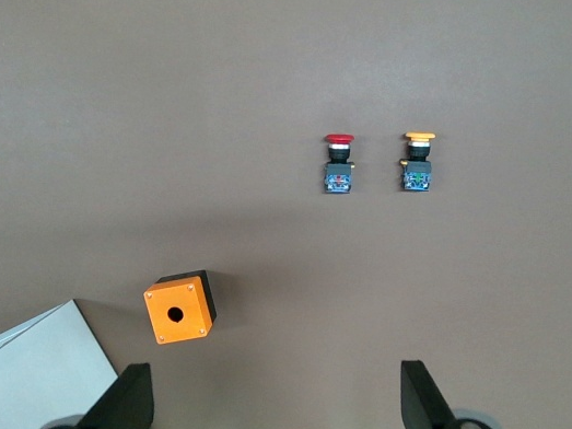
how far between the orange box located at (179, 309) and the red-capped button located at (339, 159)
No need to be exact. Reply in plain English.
The Euclidean distance from the orange box located at (179, 309) to the red-capped button located at (339, 159) measures 12 inches.

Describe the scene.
Two push-button switches, one with a red cap and one with a yellow cap, lie on a plain grey-brown surface. An orange and black box with a round hole sits at the lower left, near a pale, flat-sided object at the corner. Two dark gripper fingers show at the bottom edge.

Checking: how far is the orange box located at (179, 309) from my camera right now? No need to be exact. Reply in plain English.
In this image, the depth of the orange box located at (179, 309) is roughly 23 inches.

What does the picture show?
A robot gripper's view of a grey-brown surface with two push-button switches, an orange and black box with a hole, and part of a pale object in the corner.

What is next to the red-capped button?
A similar button with a yellow cap is next to it, on its right.

